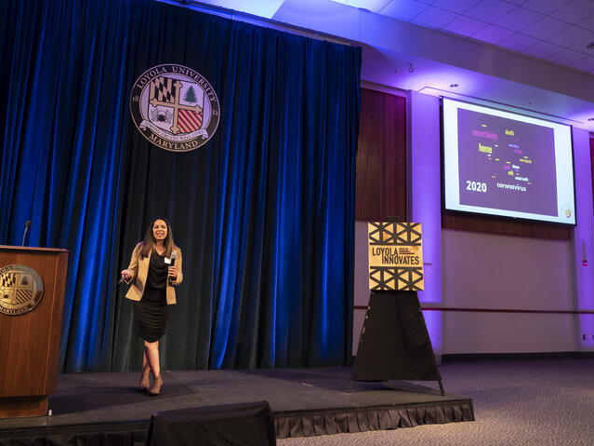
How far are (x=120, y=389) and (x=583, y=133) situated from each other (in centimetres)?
831

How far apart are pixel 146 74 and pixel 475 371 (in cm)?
505

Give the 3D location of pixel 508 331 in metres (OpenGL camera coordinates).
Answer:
(3.19, -1.64, -7.28)

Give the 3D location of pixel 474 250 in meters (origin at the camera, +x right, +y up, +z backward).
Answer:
(2.64, -0.42, -7.20)

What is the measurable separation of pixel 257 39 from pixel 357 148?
178 cm

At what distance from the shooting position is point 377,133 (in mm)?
6747

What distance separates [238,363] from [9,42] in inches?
148

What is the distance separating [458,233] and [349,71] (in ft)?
9.43

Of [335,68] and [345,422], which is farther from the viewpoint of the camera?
[335,68]

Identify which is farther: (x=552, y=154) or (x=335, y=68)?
(x=552, y=154)

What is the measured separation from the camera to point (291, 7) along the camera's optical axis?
225 inches

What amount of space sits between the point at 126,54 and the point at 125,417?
3.63m

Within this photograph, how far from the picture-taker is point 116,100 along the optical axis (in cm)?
478

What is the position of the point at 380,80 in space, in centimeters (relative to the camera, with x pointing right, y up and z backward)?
(117, 199, -679)

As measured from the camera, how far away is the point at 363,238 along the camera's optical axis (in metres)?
6.49

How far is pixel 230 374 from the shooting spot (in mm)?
4467

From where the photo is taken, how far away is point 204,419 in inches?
58.1

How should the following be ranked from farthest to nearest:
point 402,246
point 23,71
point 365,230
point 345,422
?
point 365,230 → point 23,71 → point 402,246 → point 345,422

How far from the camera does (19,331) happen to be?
8.56ft

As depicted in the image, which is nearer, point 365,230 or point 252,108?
point 252,108

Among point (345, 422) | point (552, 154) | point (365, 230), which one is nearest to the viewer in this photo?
point (345, 422)

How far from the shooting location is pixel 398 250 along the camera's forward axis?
3689 millimetres

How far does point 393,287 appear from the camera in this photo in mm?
3629
